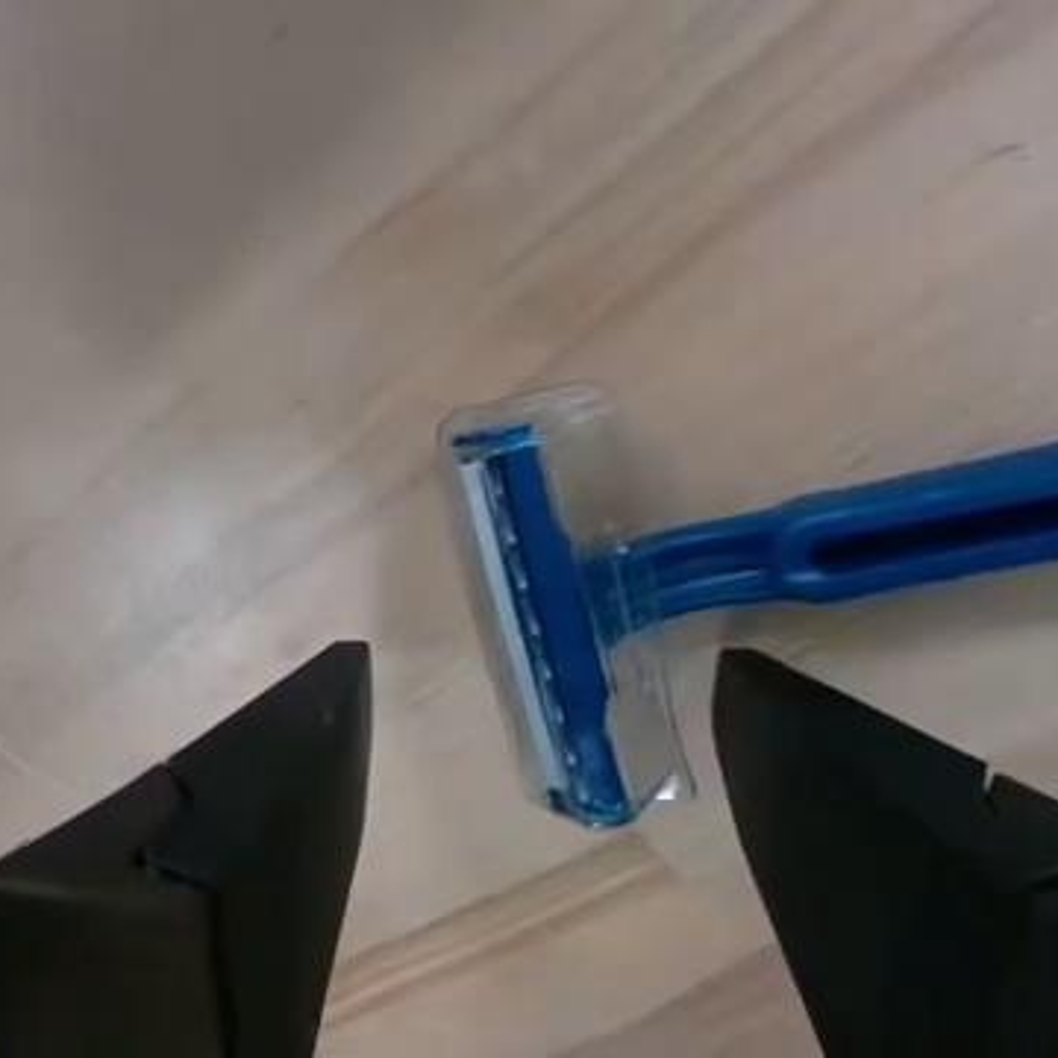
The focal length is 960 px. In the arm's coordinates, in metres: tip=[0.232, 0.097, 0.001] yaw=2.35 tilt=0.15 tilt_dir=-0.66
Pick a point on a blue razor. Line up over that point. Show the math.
Blue razor: pixel (806, 574)
Going straight down, the gripper lands at: (546, 703)
Offset right in the picture ≈ 0.025 m
Offset up in the picture ≈ 0.020 m
Picture right, in the arm's axes = (cos(yaw), sin(yaw)) = (cos(2.35), sin(2.35)) = (-0.703, 0.711)
Picture up, in the arm's axes = (-sin(yaw), cos(yaw)) = (-0.711, -0.703)
Move = offset right * picture right + offset up * picture up = 0.025 * (-0.703, 0.711) + 0.020 * (-0.711, -0.703) = (-0.032, 0.004) m
Target = tip + move = (0.232, 0.097) + (-0.032, 0.004) = (0.200, 0.101) m
Length of the move = sqrt((-0.032)^2 + 0.004^2) = 0.032 m
Lined up to begin with (within 0.02 m)? 0.032 >= 0.02, so no
